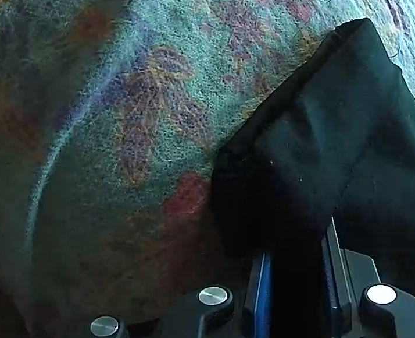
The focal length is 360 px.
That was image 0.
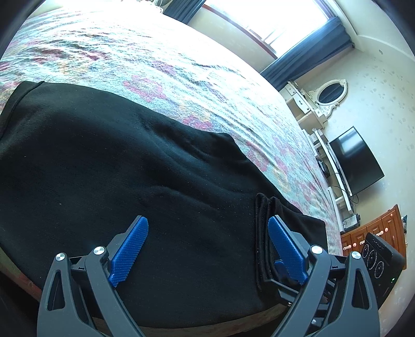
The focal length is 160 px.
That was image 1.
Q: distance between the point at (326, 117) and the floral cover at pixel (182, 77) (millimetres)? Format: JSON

{"result_mm": 2714}

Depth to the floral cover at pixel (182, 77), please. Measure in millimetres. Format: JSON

{"result_mm": 302}

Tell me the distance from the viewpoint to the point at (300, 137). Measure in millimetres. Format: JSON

{"result_mm": 819}

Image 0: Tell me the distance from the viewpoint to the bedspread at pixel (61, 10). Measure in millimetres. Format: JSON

{"result_mm": 95}

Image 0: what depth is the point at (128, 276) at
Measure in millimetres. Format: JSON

{"result_mm": 104}

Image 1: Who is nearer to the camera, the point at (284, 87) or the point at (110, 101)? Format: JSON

{"result": "point at (110, 101)"}

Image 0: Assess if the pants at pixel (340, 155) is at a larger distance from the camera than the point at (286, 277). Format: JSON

{"result": true}

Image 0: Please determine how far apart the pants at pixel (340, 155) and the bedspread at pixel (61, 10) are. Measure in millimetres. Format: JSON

{"result_mm": 115}

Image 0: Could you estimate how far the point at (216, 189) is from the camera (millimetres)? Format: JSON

{"result_mm": 125}

